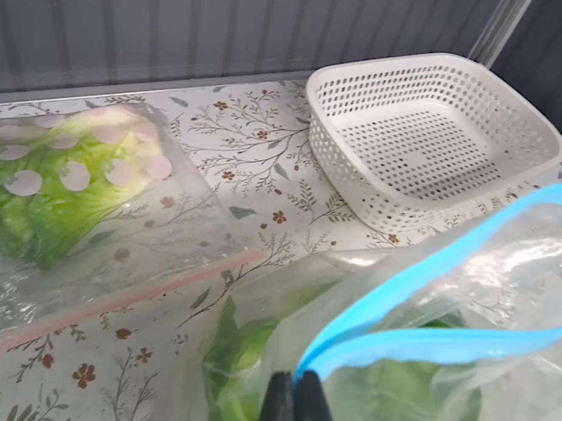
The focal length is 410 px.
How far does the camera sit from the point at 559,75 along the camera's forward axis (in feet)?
2.448

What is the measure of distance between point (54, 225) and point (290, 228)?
0.238 m

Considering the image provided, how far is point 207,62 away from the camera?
615 millimetres

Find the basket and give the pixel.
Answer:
(454,208)

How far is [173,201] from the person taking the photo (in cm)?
46.4

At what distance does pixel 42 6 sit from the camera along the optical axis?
0.465 meters

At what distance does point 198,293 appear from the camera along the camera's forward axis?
0.411 metres

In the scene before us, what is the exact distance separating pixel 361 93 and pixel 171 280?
37.9 centimetres

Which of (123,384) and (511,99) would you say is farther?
(511,99)

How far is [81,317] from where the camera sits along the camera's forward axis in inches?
13.93

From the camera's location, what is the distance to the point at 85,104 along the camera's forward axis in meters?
0.514

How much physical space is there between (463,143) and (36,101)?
611 mm

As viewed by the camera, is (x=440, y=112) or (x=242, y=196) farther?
(x=440, y=112)

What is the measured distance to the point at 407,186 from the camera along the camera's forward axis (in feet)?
1.807

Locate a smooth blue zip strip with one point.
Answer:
(466, 345)

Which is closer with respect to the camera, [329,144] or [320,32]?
[329,144]

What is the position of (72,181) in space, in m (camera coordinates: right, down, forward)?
(-0.176, -0.025, 0.351)

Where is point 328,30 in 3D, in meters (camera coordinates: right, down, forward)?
(0.081, -0.287, 0.665)

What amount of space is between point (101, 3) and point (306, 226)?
361 mm
